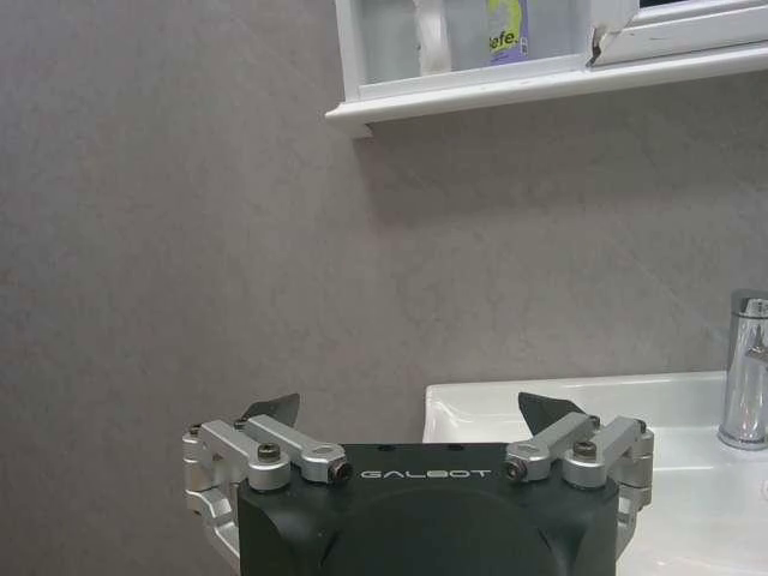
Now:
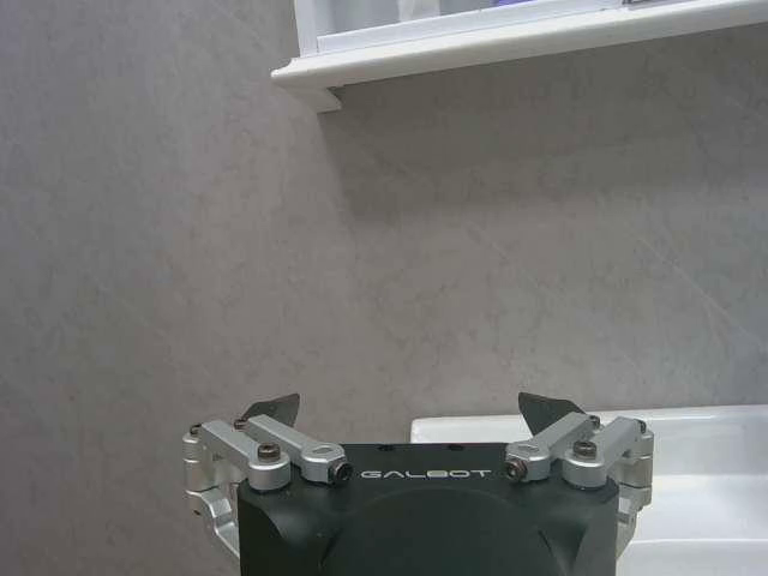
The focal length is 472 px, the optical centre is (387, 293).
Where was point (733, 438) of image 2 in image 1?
[682, 397]
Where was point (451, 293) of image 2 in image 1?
[459, 283]
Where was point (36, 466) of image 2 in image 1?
[111, 428]
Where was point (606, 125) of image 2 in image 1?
[581, 150]
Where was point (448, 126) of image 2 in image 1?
[456, 150]
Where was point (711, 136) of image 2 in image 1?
[662, 159]
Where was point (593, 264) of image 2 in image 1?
[571, 259]
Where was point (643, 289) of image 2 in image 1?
[612, 280]
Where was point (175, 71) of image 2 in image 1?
[238, 105]
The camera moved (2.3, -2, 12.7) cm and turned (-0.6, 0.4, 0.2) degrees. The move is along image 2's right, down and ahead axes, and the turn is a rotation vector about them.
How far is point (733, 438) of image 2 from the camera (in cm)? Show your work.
Match in image 1: (682, 397)
Lens distortion: small
Corrected for the turn = (682, 397) rotated by (0.6, -0.4, -0.2) degrees = (677, 390)
Shift in x = 677 - 733 = -56 px
Pixels from centre = 677 - 387 = 290 px
Depth = (focal length * move right - pixels from centre * move ahead) / shift = (472 * 2.3 - 290 * 12.7) / (-56) = (1085.6 - 3683) / (-56) = -2597.4 / (-56) = 46.4 cm
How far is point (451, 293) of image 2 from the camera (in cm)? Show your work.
Match in image 1: (459, 283)
Lens distortion: small
Corrected for the turn = (459, 283) rotated by (0.6, -0.4, -0.2) degrees = (456, 278)
Shift in y = 278 - 293 = -15 px
Pixels from centre = 278 - 293 = -15 px
Depth = (focal length * move down - pixels from centre * move ahead) / shift = (472 * (-2) - (-15) * 12.7) / (-15) = (-944 - (-190.5)) / (-15) = -753.5 / (-15) = 50.2 cm
